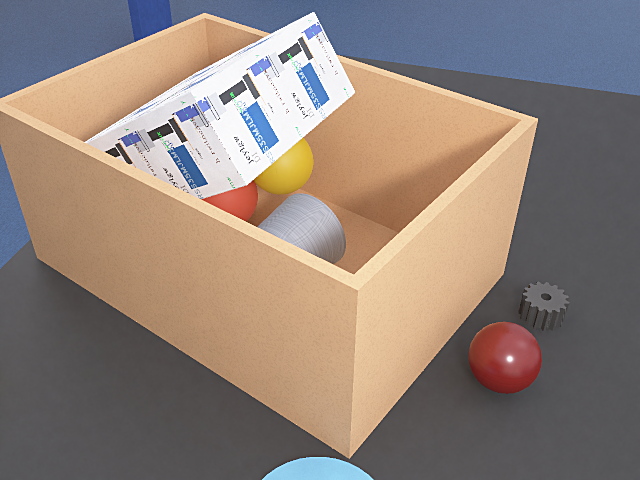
Estimate the distance that separates the surface at (x=409, y=392) and the gear at (x=543, y=306).
Options: 7.6 centimetres | 2.1 centimetres | 14.6 centimetres | 4.0 centimetres
14.6 centimetres
Range to the gear at (x=543, y=306)?
Options: 186.8 centimetres | 89.0 centimetres | 129.0 centimetres | 61.5 centimetres
61.5 centimetres
So is the box at (x=234, y=113) further from the camera than 39 centimetres, would you say?
Options: No | Yes
Yes
How distant is the box at (x=234, y=113) from the ball at (x=505, y=357)?
Options: 27.4 centimetres | 13.5 centimetres | 6.6 centimetres | 55.7 centimetres
27.4 centimetres
How much greater is the camera distance to the surface at (x=233, y=15) than to the ball at (x=505, y=357)?
Options: 65.4 centimetres | 130.6 centimetres | 260.5 centimetres
260.5 centimetres
between the surface at (x=275, y=226) and the surface at (x=563, y=56) which is further from camera
Options: the surface at (x=275, y=226) | the surface at (x=563, y=56)
the surface at (x=563, y=56)
In terms of depth, which comes first from the camera: the surface at (x=83, y=238) or the surface at (x=320, y=14)?
Options: the surface at (x=320, y=14) | the surface at (x=83, y=238)
the surface at (x=83, y=238)
From the camera's point of view, which is nearer: the surface at (x=409, y=392) or the surface at (x=417, y=182)?
Options: the surface at (x=409, y=392) | the surface at (x=417, y=182)
the surface at (x=409, y=392)
